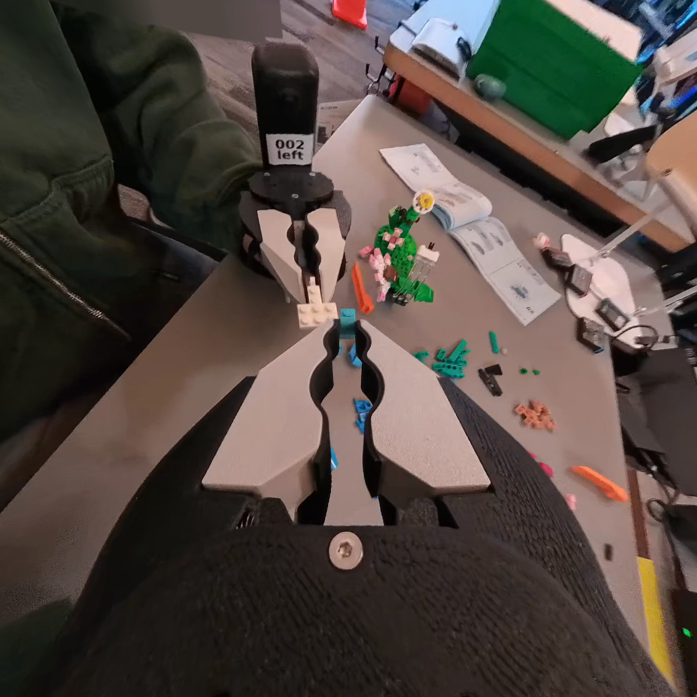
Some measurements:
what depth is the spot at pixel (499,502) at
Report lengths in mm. Around 61 millimetres.
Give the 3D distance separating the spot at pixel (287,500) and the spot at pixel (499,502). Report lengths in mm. Around 47 millimetres.
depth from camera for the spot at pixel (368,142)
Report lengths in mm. Around 520 millimetres.
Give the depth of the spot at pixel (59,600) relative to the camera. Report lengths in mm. Around 187 millimetres.
